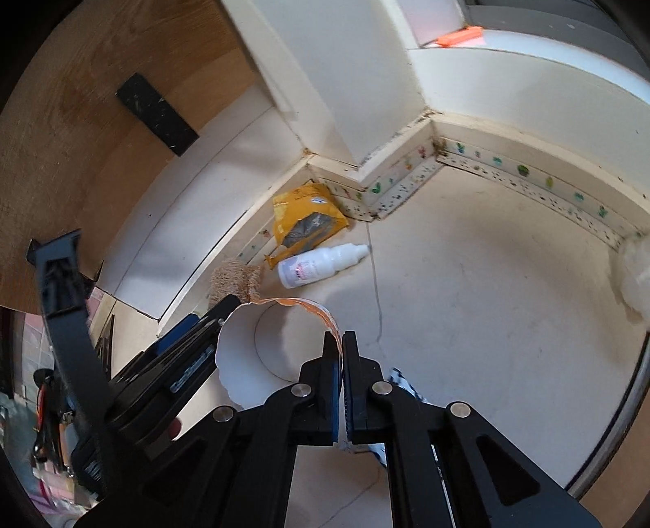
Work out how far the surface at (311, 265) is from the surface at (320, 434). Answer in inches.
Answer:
6.2
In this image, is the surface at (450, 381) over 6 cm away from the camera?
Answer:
Yes.
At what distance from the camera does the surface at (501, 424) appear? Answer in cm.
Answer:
9.6
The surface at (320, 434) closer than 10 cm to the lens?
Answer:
Yes.
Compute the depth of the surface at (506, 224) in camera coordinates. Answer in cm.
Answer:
15.6
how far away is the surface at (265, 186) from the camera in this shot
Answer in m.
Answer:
0.268
